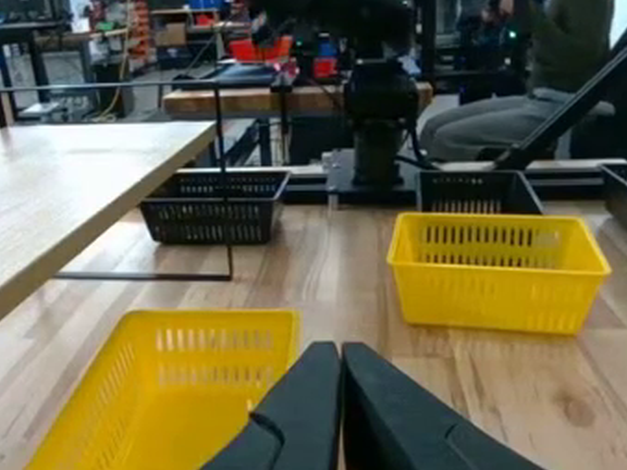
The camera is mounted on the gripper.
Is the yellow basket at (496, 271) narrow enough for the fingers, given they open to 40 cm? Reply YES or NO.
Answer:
YES
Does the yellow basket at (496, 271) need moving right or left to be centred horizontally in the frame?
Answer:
left
